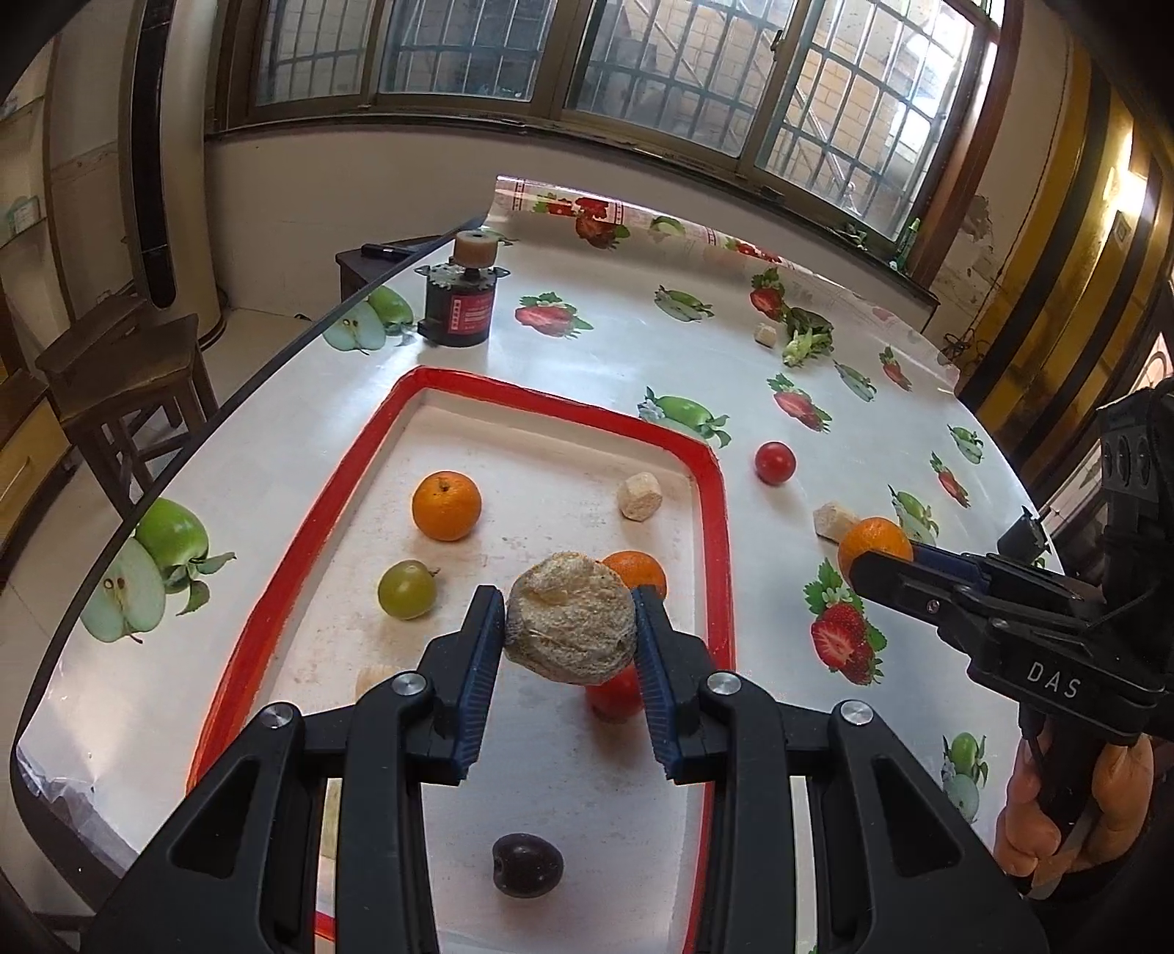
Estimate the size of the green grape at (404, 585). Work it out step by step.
Physical size ≈ 2.5 cm
Edge pixels: (395, 564), (417, 616)
Apparent size = √((417 - 395)² + (616 - 564)²) = 56 px
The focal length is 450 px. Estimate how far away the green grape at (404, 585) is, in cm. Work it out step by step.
Distance from the camera = focal length · physical size / apparent size = 450 · 2.5 / 56 = 20.1 cm
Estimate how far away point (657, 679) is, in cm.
8.6
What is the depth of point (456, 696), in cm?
7.8
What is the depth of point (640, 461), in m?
0.301
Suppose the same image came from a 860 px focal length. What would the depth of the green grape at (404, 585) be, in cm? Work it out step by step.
Distance from the camera = focal length · physical size / apparent size = 860 · 2.5 / 56 = 38.4 cm
